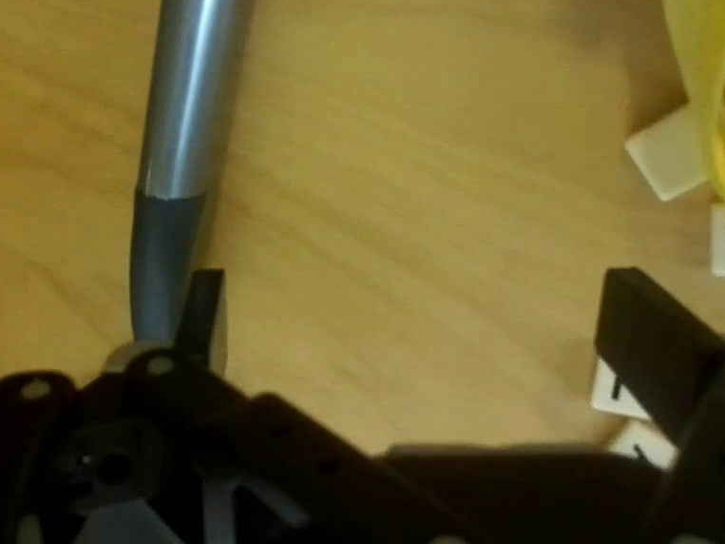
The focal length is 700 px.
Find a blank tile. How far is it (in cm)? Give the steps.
Pixel: (663, 147)
Edges: (655, 123), (692, 186)
Size in pixels = √((692 - 655)² + (186 - 123)²) = 73 px
Actual size ≈ 1.8 cm
Distance from the camera = focal length × actual size / size in pixels = 700 × 1.8 / 73 = 17.3 cm
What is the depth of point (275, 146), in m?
0.211
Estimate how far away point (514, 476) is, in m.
0.091
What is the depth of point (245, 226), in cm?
22.0
